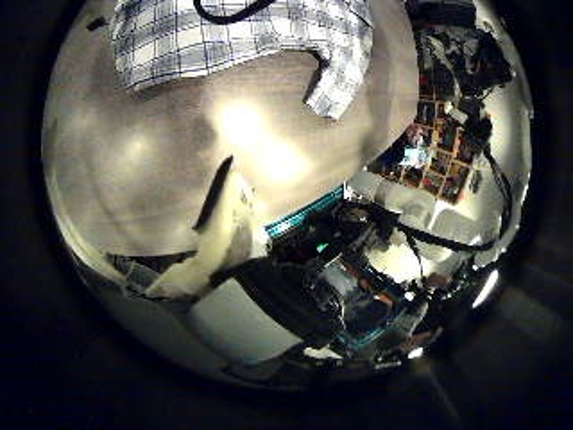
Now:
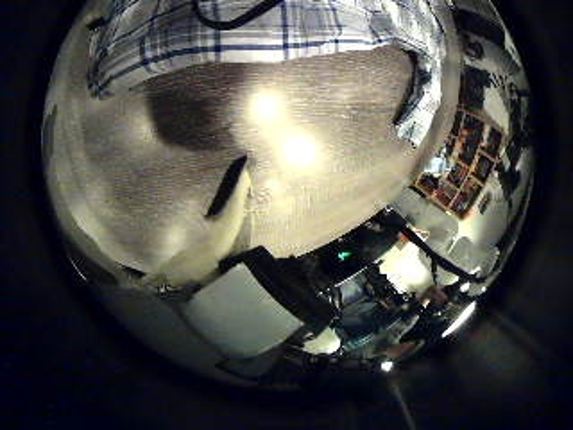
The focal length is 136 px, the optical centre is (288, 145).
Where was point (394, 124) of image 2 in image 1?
[304, 102]
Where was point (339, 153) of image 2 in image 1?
[255, 122]
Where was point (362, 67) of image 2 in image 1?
[260, 69]
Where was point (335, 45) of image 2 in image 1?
[232, 62]
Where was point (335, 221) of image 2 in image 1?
[278, 188]
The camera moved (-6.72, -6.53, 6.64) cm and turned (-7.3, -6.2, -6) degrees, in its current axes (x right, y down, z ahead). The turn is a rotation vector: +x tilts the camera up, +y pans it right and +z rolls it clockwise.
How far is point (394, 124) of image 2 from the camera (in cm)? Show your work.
In image 1: (304, 102)
Lens distortion: too large to triangulate
Depth ≈ 13.5 cm
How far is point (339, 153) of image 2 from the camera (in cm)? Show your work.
In image 1: (255, 122)
Lens distortion: small
Without the rotation = (255, 122) rotated by (7.3, 6.2, 6) degrees = (273, 102)
Shift in x = 273 - 339 = -66 px
Pixels from centre = 273 - 288 = -15 px
Depth = (focal length × move right - pixels from centre × move ahead) / shift = (136 × (-6.72) - (-15) × 6.64) / (-66) = (-913.92 - (-99.6)) / (-66) = -814.32 / (-66) = 12.3 cm
